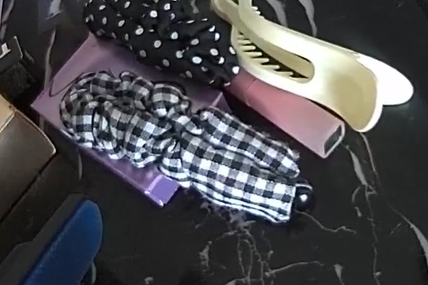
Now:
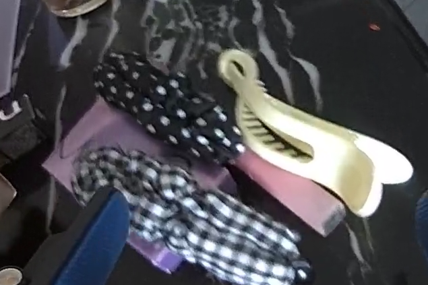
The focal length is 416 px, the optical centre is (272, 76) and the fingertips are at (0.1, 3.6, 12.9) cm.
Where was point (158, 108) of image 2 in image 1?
[150, 32]
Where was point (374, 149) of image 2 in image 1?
[373, 66]
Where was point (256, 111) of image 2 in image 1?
[251, 35]
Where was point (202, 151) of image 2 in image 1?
[195, 71]
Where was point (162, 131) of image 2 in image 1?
[154, 54]
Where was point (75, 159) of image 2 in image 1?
[64, 94]
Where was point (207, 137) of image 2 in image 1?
[201, 56]
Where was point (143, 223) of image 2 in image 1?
[135, 143]
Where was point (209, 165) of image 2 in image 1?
[203, 88]
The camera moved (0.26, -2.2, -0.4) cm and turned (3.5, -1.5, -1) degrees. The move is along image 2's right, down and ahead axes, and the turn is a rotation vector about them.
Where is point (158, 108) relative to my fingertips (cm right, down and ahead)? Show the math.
Match in image 1: (150, 32)
Lens distortion: small
With the camera's turn undone = (150, 32) rotated by (-3.5, 1.5, 1) degrees = (163, 56)
Disparity in y = 56 - 108 = -52 px
Pixels from centre = 56 - 76 = -20 px
Depth = (focal length · move down - pixels from centre · move ahead) / disparity = (416 · (-2.2) - (-20) · (-0.4)) / (-52) = (-915.2 - 8) / (-52) = -923.2 / (-52) = 17.8 cm
Right of the camera = (x - centre x) · depth / focal length = (158 - 272) · 17.8 / 416 = -4.9 cm
Down from the camera = (y - centre y) · depth / focal length = (108 - 76) · 17.8 / 416 = 1.4 cm
From the fingertips = (right, down, depth) - fingertips = (-4.9, 1.4, 17.8) - (0.1, 3.6, 12.9) = (-5.0, -2.2, 4.9) cm
If I closed now, would that point be between the fingertips? no
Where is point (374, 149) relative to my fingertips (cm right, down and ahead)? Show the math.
Match in image 1: (373, 66)
Lens distortion: small
With the camera's turn undone = (373, 66) rotated by (-3.5, 1.5, 1) degrees = (385, 93)
Disparity in y = 93 - 149 = -56 px
Pixels from centre = 93 - 76 = 17 px
Depth = (focal length · move down - pixels from centre · move ahead) / disparity = (416 · (-2.2) - 17 · (-0.4)) / (-56) = (-915.2 - (-6.8)) / (-56) = -908.4 / (-56) = 16.2 cm
Right of the camera = (x - centre x) · depth / focal length = (374 - 272) · 16.2 / 416 = 4.0 cm
Down from the camera = (y - centre y) · depth / focal length = (149 - 76) · 16.2 / 416 = 2.8 cm
From the fingertips = (right, down, depth) - fingertips = (4.0, 2.8, 16.2) - (0.1, 3.6, 12.9) = (3.9, -0.8, 3.3) cm
If I closed now, would that point be between the fingertips? no
